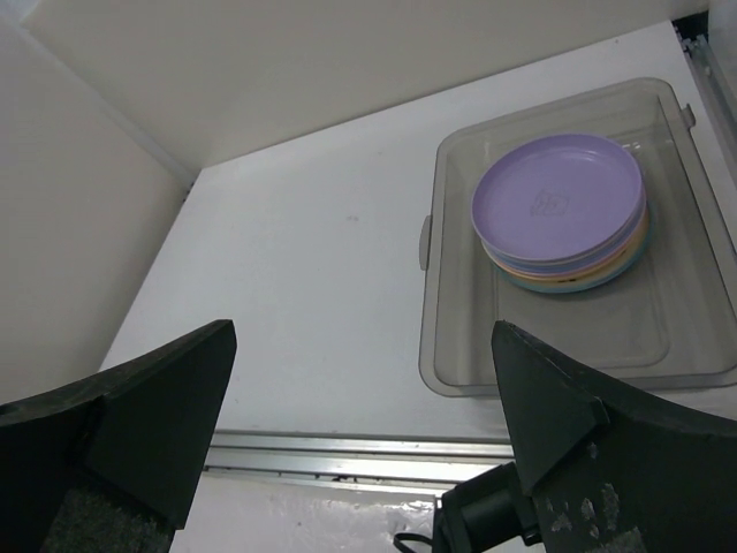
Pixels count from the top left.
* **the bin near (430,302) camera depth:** 53.8cm.
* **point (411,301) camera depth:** 66.0cm.
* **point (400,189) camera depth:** 81.2cm.
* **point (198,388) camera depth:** 12.1cm.
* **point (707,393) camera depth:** 43.2cm.
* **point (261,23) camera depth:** 87.8cm.
